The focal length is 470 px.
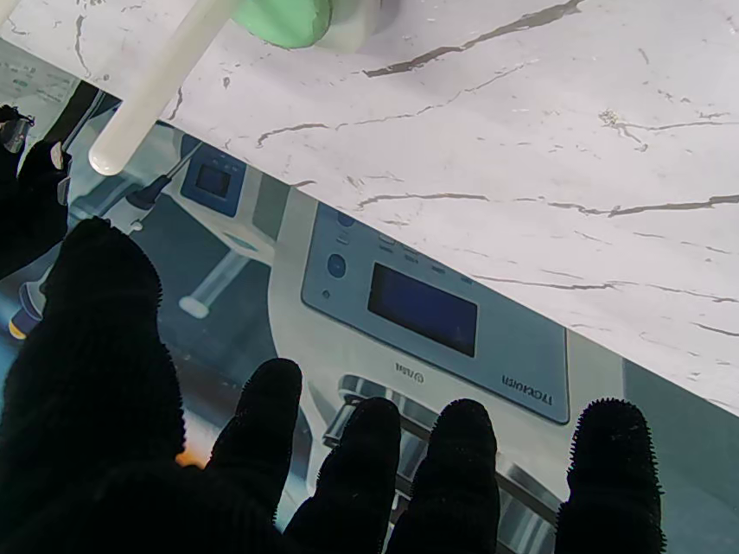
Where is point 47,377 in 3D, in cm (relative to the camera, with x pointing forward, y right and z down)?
(5.9, -4.3, 1.3)

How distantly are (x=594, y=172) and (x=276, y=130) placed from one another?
19.7 centimetres

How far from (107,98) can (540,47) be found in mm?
715

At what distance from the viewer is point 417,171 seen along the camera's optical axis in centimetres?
25.2

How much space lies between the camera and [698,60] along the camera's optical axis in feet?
0.408

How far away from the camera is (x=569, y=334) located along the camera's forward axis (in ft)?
1.755

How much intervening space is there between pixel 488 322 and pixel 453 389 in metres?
0.086

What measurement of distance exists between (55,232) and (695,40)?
0.230m

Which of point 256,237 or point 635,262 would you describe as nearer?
point 635,262

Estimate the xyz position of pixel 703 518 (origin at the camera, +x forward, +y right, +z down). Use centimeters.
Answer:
(46.4, 30.9, 22.6)

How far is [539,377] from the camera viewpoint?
20.44 inches

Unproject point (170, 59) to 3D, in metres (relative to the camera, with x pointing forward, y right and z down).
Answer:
(0.129, -0.056, -0.062)

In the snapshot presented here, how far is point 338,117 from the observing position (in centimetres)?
24.5

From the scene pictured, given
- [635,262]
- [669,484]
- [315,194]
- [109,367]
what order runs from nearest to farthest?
1. [109,367]
2. [635,262]
3. [315,194]
4. [669,484]

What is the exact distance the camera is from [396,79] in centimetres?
19.3

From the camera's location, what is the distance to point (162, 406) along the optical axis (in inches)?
2.48

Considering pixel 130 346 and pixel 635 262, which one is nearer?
pixel 130 346

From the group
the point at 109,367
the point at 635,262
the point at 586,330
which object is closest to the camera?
the point at 109,367

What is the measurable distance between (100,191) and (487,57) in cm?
60.7

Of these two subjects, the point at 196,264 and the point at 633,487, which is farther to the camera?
the point at 196,264

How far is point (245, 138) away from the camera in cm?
34.7

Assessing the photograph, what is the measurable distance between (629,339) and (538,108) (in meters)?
0.184

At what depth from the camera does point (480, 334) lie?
53.7 centimetres
